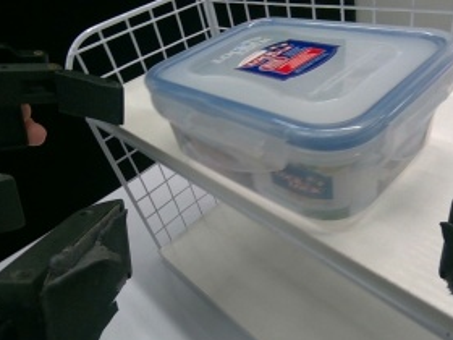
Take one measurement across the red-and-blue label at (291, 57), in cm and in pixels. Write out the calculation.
Real span: about 3.9 cm
Edges: (249, 71), (328, 45)
Span in pixels = sqrt((328 - 249)^2 + (71 - 45)^2) = 83 px
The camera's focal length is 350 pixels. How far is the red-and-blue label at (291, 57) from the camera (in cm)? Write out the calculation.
Depth = focal length * real span / span in pixels = 350 * 3.9 / 83 = 16.4 cm
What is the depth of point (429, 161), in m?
0.17
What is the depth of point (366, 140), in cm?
11.3
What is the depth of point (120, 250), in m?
0.09
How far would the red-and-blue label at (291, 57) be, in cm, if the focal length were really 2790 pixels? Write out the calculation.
Depth = focal length * real span / span in pixels = 2790 * 3.9 / 83 = 131.1 cm
